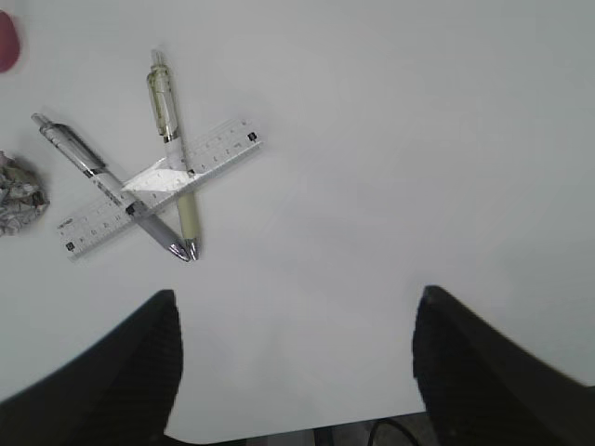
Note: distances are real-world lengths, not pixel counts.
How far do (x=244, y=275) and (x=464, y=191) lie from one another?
16.7 centimetres

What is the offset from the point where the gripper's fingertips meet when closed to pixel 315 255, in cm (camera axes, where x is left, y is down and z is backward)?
(-1.3, 1.1, -20.6)

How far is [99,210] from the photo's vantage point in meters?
0.322

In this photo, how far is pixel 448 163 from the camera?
0.320 metres

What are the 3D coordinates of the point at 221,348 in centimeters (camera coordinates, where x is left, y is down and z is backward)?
(5.7, 10.5, -33.4)

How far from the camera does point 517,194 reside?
31.9 centimetres

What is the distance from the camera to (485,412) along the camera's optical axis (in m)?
0.080

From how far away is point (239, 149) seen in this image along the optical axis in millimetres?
316

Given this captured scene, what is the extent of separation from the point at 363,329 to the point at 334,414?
6.6 cm

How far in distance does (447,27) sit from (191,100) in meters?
0.186

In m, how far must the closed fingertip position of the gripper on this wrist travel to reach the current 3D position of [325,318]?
0.216

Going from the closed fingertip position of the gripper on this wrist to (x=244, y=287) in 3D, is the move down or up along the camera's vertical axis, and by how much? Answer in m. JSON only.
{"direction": "down", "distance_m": 0.035}

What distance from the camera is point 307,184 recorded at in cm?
32.5

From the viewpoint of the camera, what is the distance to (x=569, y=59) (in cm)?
31.4

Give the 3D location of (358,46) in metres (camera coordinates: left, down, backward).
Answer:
(-0.041, -0.110, -0.320)

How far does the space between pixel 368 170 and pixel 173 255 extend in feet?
0.503

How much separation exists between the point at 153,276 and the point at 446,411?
0.272 metres

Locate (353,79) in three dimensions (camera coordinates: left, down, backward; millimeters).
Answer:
(-38, -88, -321)

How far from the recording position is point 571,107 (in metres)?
0.315

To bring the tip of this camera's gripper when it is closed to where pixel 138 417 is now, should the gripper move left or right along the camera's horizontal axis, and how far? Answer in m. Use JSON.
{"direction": "left", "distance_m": 0.031}

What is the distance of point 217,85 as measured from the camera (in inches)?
12.81

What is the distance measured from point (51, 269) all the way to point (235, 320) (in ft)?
0.459
